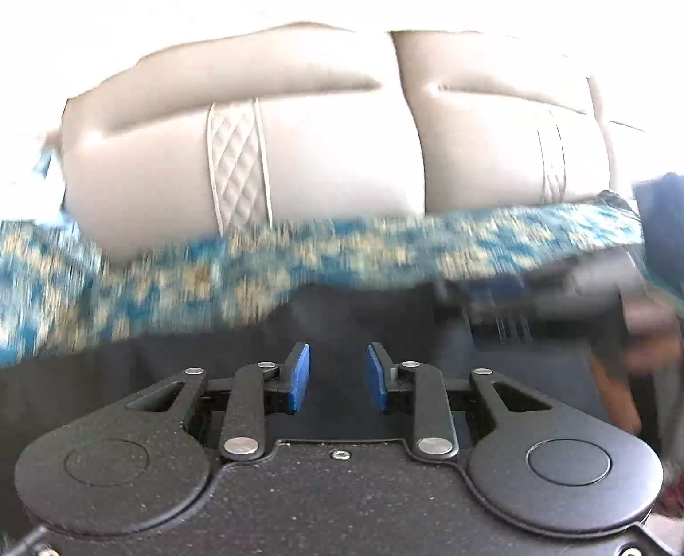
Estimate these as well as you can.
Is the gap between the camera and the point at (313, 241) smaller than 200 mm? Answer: no
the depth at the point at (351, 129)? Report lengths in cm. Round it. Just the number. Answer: 53
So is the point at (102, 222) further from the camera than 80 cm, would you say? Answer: no
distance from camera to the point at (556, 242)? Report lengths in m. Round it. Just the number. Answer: 0.40
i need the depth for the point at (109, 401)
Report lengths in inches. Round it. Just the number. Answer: 7
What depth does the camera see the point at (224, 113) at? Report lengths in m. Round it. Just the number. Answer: 0.48
